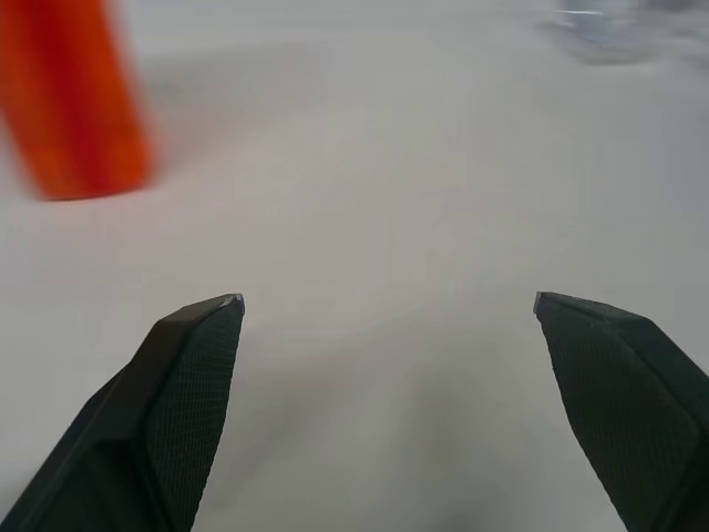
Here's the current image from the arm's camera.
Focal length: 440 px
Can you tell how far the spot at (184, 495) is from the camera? The camera is 6.7 centimetres from the spot at (184, 495).
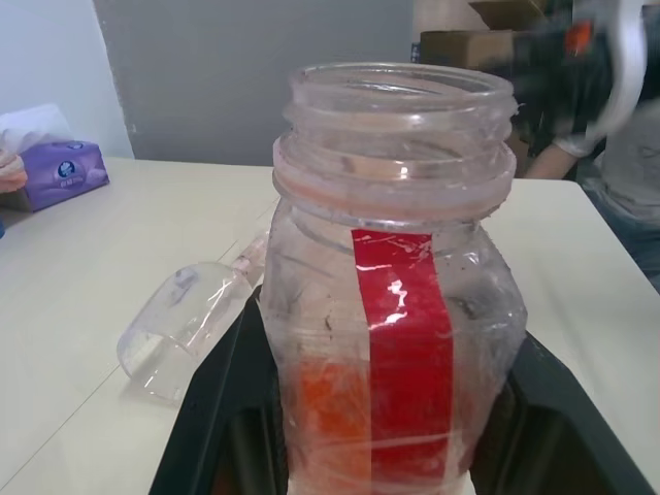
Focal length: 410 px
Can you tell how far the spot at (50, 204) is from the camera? The camera is 53.2 centimetres from the spot at (50, 204).
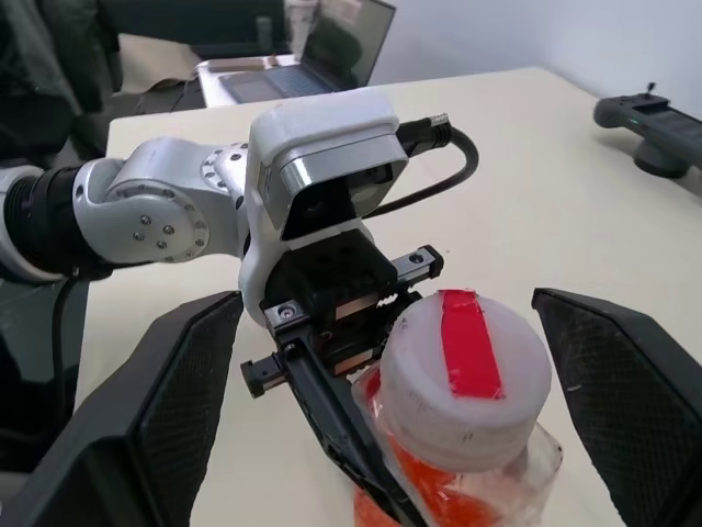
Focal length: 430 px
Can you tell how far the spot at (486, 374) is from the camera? The camera is 9.5 centimetres from the spot at (486, 374).
